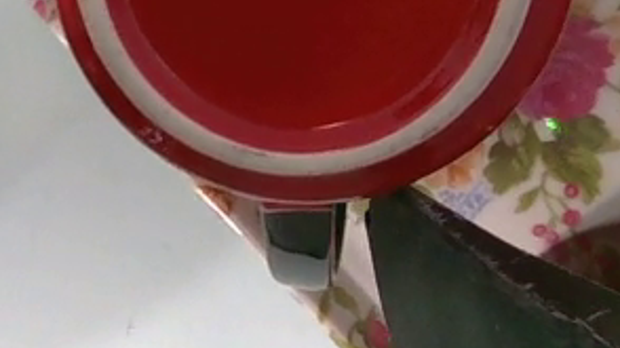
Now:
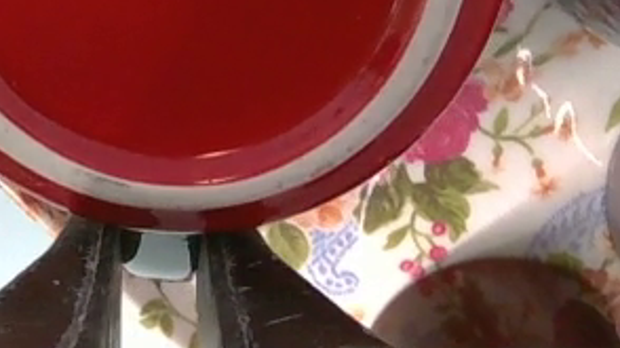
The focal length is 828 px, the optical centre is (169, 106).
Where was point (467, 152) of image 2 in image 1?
[595, 110]
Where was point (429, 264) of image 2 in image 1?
[563, 229]
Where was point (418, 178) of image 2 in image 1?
[547, 136]
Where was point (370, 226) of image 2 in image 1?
[499, 187]
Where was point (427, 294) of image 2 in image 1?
[561, 259]
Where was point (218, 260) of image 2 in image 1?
on the gripper
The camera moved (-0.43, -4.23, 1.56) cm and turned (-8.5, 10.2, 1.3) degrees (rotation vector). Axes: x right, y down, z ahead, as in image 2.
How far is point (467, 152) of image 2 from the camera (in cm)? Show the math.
Same point in image 1: (595, 110)
Lens distortion: small
Without the rotation = (595, 110) rotated by (8.5, -10.2, -1.3) degrees = (424, -17)
Parallax in y = -17 - 152 = -169 px
Pixels from centre = -17 - 106 = -123 px
Depth = (focal length * move down - pixels from centre * move ahead) / parallax = (828 * (-4.23) - (-123) * 1.56) / (-169) = (-3502.44 - (-191.88)) / (-169) = -3310.56 / (-169) = 19.6 cm
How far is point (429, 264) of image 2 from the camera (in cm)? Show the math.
Same point in image 1: (563, 229)
Lens distortion: small
Without the rotation = (563, 229) rotated by (8.5, -10.2, -1.3) degrees = (393, 94)
Parallax in y = 94 - 264 = -170 px
Pixels from centre = 94 - 106 = -12 px
Depth = (focal length * move down - pixels from centre * move ahead) / parallax = (828 * (-4.23) - (-12) * 1.56) / (-170) = (-3502.44 - (-18.72)) / (-170) = -3483.72 / (-170) = 20.5 cm
